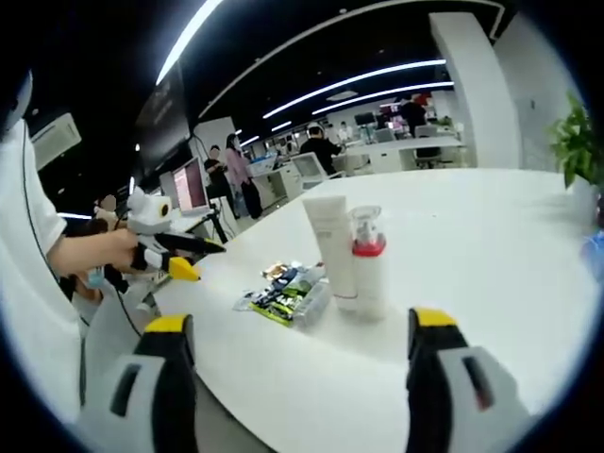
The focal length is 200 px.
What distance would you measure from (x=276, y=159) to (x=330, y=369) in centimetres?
371.6

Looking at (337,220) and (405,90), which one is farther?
(405,90)

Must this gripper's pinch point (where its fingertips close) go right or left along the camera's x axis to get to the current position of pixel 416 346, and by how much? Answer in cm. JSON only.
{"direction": "right", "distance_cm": 4.0}

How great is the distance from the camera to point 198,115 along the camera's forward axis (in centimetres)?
376.6

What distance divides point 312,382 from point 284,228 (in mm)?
560

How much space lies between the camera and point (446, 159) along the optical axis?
252.5 cm

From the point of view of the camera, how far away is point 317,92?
4.317 m

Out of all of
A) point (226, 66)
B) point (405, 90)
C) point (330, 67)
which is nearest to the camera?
point (226, 66)

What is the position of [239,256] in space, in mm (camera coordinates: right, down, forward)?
(-197, 99, 616)

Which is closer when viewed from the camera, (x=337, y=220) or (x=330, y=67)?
(x=337, y=220)

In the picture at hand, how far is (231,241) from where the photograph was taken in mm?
763

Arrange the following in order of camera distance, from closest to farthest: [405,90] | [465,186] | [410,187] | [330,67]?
[465,186] → [410,187] → [330,67] → [405,90]

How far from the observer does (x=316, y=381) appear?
192 millimetres

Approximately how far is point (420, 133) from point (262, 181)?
312.3 cm

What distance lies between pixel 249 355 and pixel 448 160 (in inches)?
145.42

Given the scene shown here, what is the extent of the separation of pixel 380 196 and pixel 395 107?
4629 mm

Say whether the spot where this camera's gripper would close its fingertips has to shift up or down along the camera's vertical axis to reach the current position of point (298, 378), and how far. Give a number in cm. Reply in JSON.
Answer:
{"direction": "down", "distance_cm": 14.6}

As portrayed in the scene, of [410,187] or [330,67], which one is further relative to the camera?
[330,67]

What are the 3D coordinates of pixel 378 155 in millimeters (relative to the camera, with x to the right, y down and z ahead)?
(956, -856, 2164)

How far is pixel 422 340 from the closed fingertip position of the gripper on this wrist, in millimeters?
77

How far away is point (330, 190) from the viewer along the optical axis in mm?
1014

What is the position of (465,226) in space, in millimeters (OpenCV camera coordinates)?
(407, 1, 360)

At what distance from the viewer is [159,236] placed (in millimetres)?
284

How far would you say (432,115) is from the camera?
3883mm

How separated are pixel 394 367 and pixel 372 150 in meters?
2.542

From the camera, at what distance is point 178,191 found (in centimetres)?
90.3

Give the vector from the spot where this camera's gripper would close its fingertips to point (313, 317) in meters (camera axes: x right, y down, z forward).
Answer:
(0.011, 0.095, 0.171)
